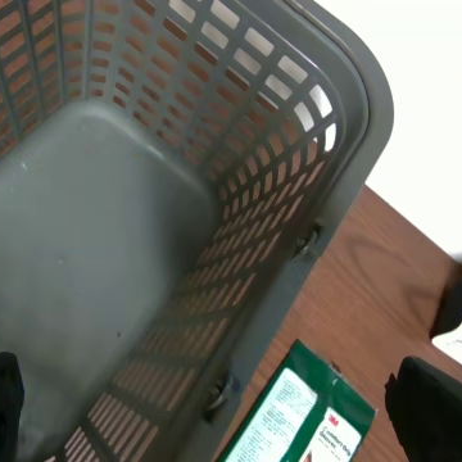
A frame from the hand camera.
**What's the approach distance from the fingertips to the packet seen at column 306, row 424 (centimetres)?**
26.4

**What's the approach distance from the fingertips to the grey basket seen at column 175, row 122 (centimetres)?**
41.4

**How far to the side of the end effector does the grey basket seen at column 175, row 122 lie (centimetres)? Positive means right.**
-4.1

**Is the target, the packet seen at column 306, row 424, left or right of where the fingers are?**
right

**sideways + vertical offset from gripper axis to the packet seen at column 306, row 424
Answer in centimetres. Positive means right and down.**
[11.1, 34.1]

